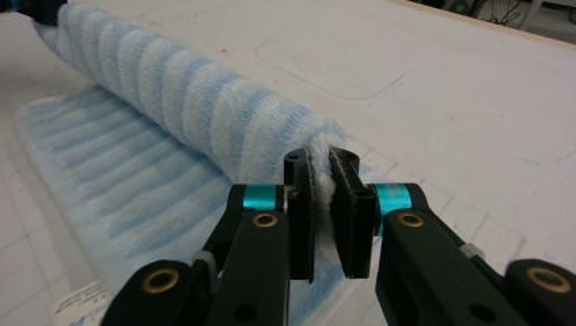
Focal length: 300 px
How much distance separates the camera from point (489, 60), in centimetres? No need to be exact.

29 cm.

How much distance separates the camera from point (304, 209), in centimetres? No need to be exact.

8 cm.

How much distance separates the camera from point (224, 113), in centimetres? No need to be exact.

14 cm.

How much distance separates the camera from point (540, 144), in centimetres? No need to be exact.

21 cm.

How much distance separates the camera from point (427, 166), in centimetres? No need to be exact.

19 cm.

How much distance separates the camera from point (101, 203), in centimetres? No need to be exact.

18 cm.

